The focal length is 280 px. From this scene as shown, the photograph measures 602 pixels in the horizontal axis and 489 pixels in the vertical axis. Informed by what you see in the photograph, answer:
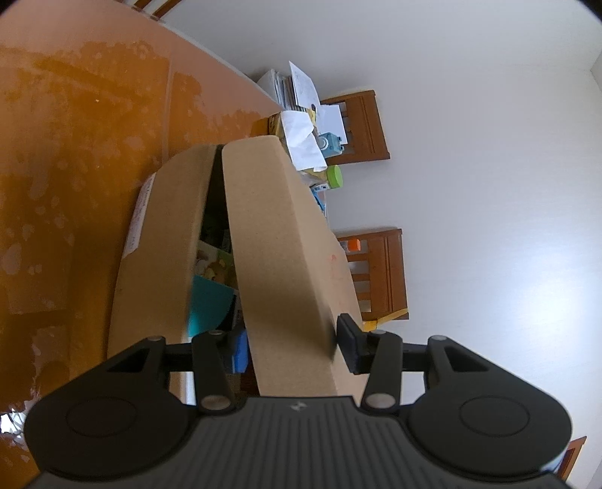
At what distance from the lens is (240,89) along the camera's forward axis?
1.321ft

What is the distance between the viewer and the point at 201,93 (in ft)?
1.039

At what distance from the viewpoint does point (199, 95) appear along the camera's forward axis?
1.026 feet

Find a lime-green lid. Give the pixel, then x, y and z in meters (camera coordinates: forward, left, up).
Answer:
(334,176), at (0.548, -0.072, 0.157)

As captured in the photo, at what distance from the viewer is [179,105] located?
281 mm

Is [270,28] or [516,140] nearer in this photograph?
[270,28]

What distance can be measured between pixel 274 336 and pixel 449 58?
1.400 meters

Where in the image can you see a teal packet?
[209, 307]

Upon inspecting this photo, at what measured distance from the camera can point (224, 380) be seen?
0.224ft

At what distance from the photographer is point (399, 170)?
113.3cm

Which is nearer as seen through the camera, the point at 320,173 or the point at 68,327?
the point at 68,327

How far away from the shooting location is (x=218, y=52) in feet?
2.820

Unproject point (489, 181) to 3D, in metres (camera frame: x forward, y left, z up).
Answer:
(0.949, -0.800, 0.305)

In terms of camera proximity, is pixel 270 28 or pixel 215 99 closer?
pixel 215 99

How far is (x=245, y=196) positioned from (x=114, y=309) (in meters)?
0.142

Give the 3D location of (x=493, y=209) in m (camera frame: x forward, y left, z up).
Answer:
(0.945, -0.803, 0.184)

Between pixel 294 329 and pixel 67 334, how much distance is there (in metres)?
0.178

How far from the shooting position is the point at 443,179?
1044 millimetres

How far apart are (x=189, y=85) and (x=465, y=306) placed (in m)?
1.165
